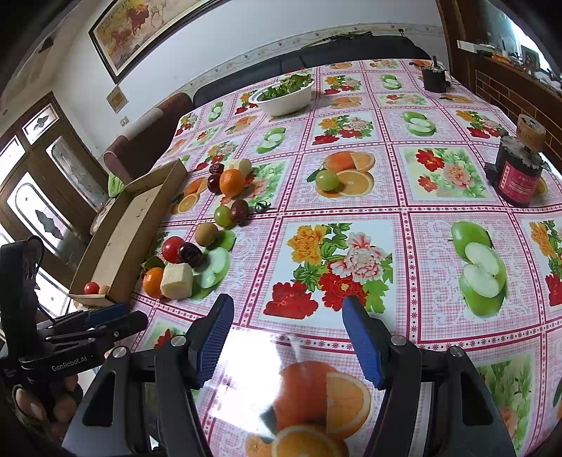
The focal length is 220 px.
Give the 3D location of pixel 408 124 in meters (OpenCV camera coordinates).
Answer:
(0.184, -0.177, 0.255)

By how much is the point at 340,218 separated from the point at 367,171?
0.251ft

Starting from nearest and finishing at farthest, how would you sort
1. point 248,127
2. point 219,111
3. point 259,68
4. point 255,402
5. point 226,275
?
point 255,402 < point 226,275 < point 248,127 < point 219,111 < point 259,68

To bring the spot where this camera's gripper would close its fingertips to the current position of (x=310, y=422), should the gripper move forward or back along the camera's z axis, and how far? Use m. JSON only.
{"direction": "back", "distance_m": 0.031}

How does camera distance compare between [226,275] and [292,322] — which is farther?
[226,275]

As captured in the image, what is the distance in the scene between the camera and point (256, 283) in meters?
0.181

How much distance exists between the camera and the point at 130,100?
153.2 centimetres

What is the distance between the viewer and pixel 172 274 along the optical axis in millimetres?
189

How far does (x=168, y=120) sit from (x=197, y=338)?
6.221 ft

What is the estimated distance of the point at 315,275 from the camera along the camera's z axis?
16.7cm

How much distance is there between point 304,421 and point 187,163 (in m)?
0.499

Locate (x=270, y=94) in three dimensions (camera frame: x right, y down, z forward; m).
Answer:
(-0.035, -0.322, 0.392)

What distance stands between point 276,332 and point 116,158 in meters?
1.533

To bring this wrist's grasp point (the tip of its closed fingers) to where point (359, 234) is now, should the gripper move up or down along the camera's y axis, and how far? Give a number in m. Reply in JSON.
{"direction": "up", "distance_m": 0.043}

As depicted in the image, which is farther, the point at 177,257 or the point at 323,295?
the point at 177,257

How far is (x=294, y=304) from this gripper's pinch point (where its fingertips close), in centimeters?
3.0

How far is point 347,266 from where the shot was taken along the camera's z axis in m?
0.162

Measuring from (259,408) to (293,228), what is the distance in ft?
0.517

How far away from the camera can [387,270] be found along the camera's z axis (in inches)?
5.82

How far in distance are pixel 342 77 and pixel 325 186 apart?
43.1 centimetres

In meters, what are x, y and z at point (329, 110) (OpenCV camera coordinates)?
(0.082, -0.251, 0.352)

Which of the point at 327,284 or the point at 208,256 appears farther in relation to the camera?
the point at 208,256

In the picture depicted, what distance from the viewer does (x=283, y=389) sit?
0.118 m

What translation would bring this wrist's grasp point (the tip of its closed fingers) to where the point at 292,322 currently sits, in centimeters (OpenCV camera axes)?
(0.3, 2.2, 2.0)

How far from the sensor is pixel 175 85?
1.466m

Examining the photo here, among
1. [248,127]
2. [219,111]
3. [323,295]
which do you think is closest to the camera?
[323,295]

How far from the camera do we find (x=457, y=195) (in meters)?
0.161
